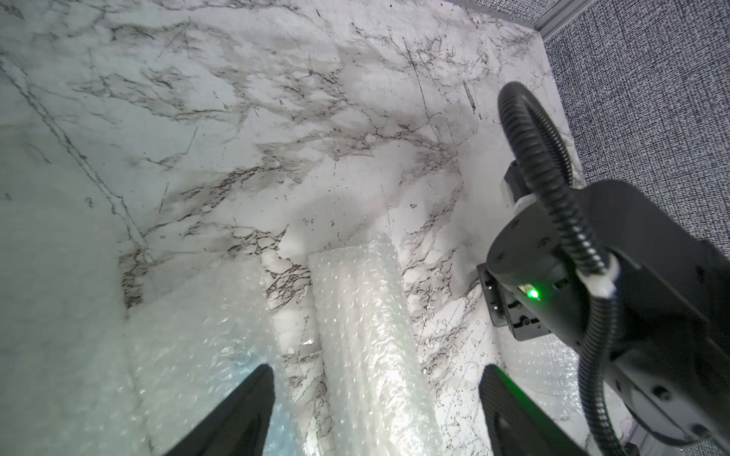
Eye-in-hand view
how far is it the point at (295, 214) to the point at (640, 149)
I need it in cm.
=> 64 cm
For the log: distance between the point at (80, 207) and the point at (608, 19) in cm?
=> 80 cm
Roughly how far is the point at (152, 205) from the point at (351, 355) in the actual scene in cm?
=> 17 cm
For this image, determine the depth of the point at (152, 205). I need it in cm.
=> 18 cm
